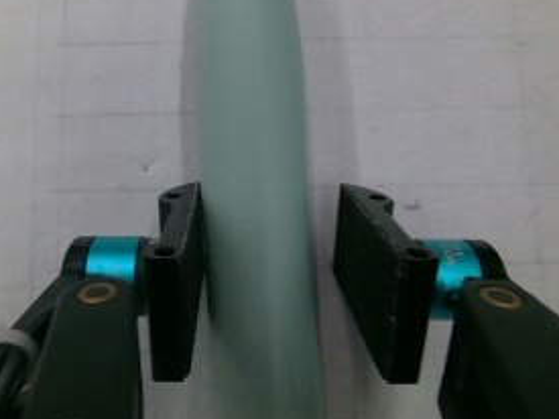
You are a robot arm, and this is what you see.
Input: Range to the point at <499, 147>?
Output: Around 12.0cm.
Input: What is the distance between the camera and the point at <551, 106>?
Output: About 12.3cm from the camera.
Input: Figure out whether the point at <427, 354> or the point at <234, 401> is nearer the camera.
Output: The point at <234, 401> is closest.
